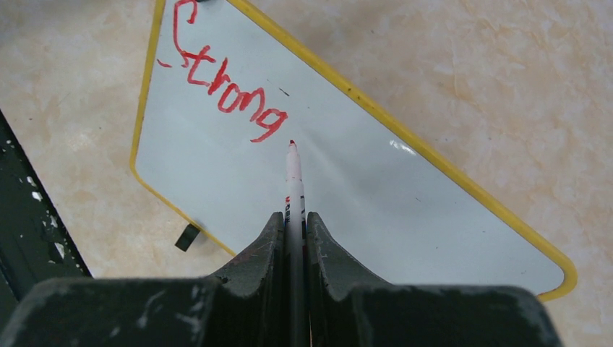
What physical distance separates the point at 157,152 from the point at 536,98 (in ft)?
1.406

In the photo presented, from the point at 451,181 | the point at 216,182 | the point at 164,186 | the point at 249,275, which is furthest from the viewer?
the point at 164,186

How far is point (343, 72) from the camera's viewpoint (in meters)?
0.358

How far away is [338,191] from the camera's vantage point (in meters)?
0.215

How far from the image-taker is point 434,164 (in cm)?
17.6

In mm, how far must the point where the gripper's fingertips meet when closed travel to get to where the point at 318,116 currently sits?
68

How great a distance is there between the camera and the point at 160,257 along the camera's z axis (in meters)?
0.328

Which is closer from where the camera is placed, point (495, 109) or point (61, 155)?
point (61, 155)

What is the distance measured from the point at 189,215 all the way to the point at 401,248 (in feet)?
0.670

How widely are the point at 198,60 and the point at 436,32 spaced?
0.299 metres

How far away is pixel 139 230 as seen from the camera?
328 millimetres

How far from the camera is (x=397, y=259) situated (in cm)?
23.1

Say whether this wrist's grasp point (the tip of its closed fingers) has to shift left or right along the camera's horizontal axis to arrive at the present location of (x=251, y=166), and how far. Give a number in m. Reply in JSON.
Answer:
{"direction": "left", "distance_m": 0.037}

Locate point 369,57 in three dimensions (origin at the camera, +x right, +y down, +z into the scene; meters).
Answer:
(0.073, -0.137, 0.361)

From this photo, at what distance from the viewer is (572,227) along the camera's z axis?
368 millimetres

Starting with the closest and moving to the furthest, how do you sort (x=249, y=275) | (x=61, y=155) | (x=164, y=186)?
(x=249, y=275)
(x=164, y=186)
(x=61, y=155)

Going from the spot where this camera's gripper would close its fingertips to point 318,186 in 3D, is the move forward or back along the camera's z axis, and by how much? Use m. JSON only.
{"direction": "forward", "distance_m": 0.071}

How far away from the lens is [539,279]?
0.629 feet

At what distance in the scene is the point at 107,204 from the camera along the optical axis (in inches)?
12.88

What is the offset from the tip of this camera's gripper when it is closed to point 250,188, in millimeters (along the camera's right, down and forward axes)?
(-41, -10, 99)

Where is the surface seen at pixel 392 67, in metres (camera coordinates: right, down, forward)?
(0.100, -0.126, 0.363)

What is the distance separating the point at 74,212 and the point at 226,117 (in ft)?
0.761

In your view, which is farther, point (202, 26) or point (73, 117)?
point (73, 117)

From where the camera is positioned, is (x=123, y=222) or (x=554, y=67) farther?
(x=554, y=67)

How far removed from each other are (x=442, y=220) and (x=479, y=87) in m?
0.251

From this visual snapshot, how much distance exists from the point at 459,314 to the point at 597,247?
47.8 cm

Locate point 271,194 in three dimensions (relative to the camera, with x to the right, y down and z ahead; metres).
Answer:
(-0.027, 0.015, 0.243)
